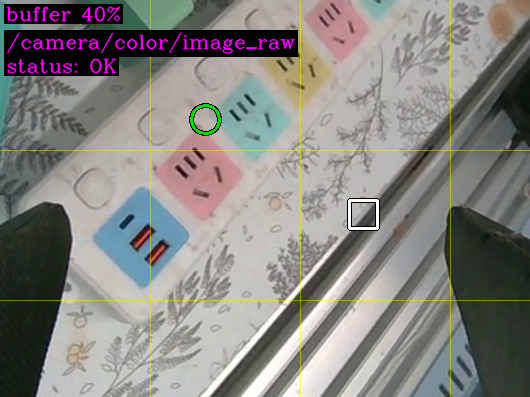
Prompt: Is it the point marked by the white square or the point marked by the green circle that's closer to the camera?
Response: The point marked by the green circle.

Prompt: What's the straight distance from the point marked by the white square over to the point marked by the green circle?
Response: About 13.3 centimeters.

